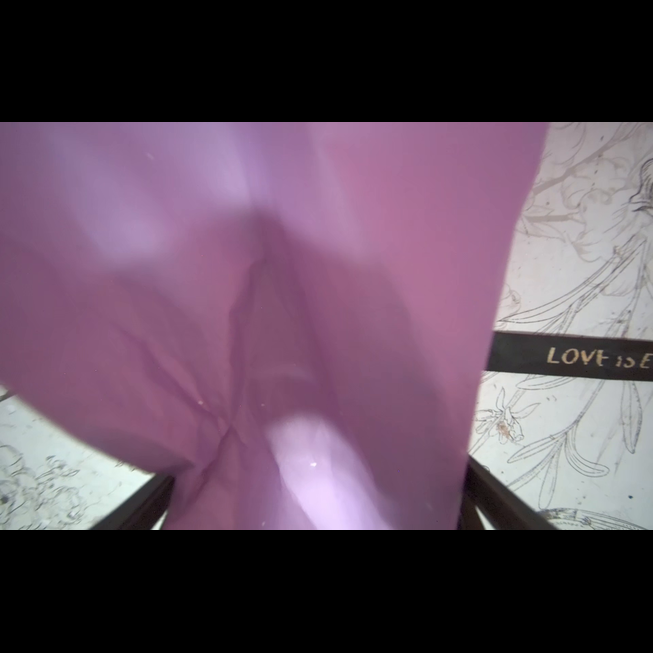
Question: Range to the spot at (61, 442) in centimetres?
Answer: roughly 17.3 centimetres

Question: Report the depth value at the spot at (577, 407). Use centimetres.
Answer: roughly 15.5 centimetres

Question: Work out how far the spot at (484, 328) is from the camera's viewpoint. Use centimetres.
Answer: roughly 15.0 centimetres

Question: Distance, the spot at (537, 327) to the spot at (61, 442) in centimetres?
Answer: roughly 34.7 centimetres

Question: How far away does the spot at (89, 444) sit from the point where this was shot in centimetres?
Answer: roughly 16.8 centimetres

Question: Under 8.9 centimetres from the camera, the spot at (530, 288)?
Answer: no

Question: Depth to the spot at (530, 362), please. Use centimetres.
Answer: roughly 15.2 centimetres

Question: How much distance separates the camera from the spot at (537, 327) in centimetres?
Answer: roughly 14.8 centimetres

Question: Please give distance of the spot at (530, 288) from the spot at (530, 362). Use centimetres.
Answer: roughly 4.6 centimetres

